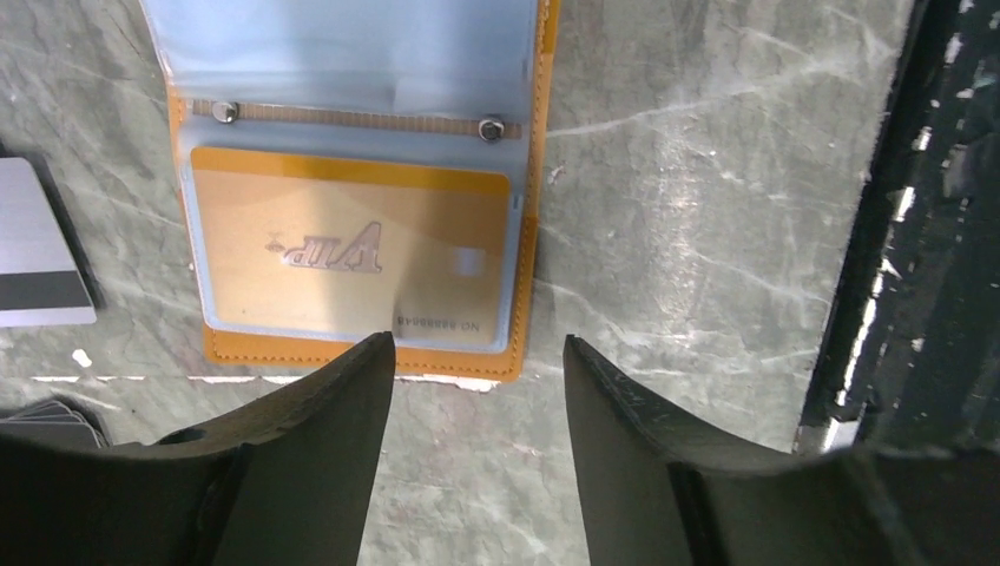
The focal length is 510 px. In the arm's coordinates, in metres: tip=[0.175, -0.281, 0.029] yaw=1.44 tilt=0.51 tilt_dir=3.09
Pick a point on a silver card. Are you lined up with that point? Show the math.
Silver card: at (35, 248)
Going straight down, the gripper lands at: (479, 334)
Gap right in the image ~ -0.138 m
Gap up in the image ~ 0.023 m
Image right, in the arm's axes = (cos(yaw), sin(yaw)) = (cos(1.44), sin(1.44)) = (0.130, 0.991)
Image up, in the arm's axes = (-sin(yaw), cos(yaw)) = (-0.991, 0.130)
Move = gap right * image right + gap up * image up = -0.138 * (0.130, 0.991) + 0.023 * (-0.991, 0.130) = (-0.041, -0.134) m
Goal = tip + move = (0.175, -0.281) + (-0.041, -0.134) = (0.134, -0.415) m
Distance to move = sqrt((-0.041)**2 + (-0.134)**2) = 0.140 m
Lined up (within 0.02 m)? 0.140 >= 0.02, so no
